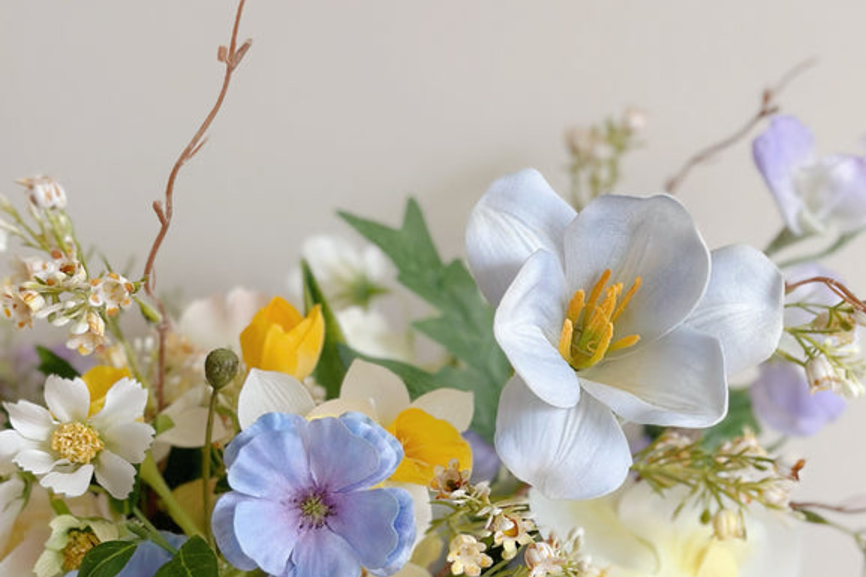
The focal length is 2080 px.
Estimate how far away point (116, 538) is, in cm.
58.9
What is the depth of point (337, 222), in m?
0.84
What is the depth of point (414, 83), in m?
0.82
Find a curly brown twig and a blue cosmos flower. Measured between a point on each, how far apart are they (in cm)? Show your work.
Curly brown twig: pixel (188, 156), depth: about 56.7 cm
Blue cosmos flower: pixel (313, 505), depth: about 56.3 cm
Difference across the image: about 10.1 cm
Depth difference = 56.7 - 56.3 = 0.4 cm
Total distance = sqrt(difference across the image^2 + depth difference^2) = sqrt(10.1^2 + 0.4^2) = 10.1 cm
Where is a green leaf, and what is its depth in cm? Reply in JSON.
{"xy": [451, 310], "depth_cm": 72.0}
